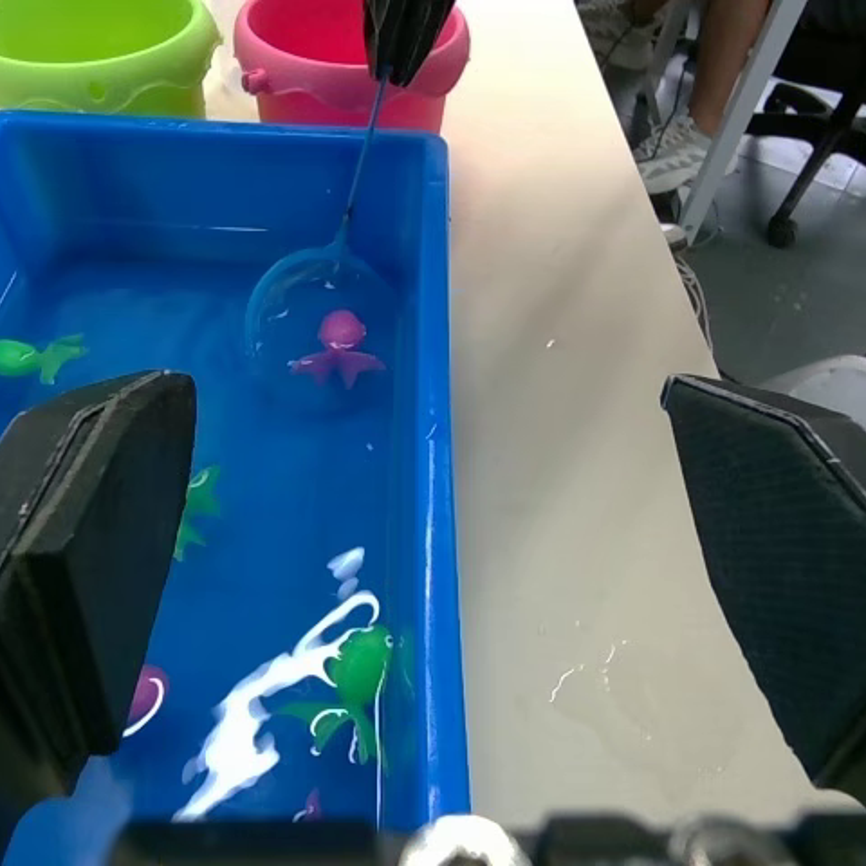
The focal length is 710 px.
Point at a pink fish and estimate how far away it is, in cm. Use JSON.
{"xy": [343, 332], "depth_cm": 28.4}
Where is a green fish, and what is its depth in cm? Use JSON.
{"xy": [6, 356], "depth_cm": 27.1}
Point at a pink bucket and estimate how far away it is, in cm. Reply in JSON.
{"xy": [311, 89], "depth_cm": 30.3}
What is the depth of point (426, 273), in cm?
24.0
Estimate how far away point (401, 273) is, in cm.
31.0
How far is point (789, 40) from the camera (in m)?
1.232
